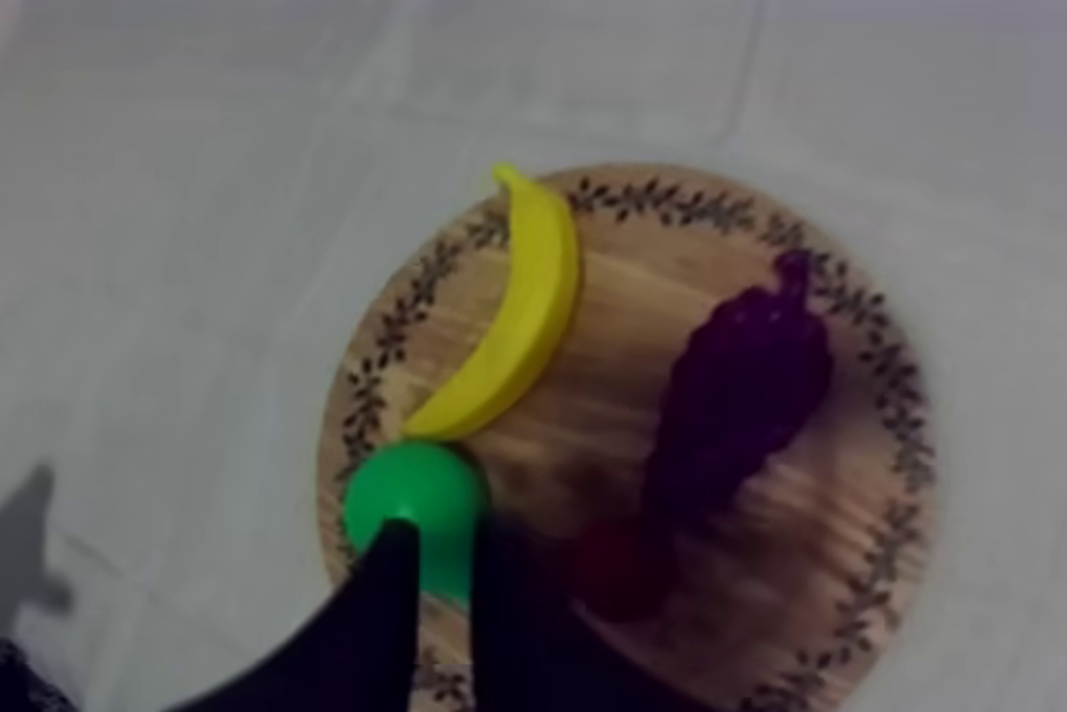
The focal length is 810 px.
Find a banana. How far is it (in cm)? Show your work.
Location: (503, 366)
Edges: (465, 434), (550, 189)
Span in the image = √((550 − 465)² + (434 − 189)²) = 259 px
Real span ≈ 12.6 cm
Distance from the camera = focal length × real span / span in the image = 810 × 12.6 / 259 = 39.4 cm
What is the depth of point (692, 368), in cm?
33.4
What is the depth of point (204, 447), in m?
0.467
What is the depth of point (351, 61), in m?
0.484
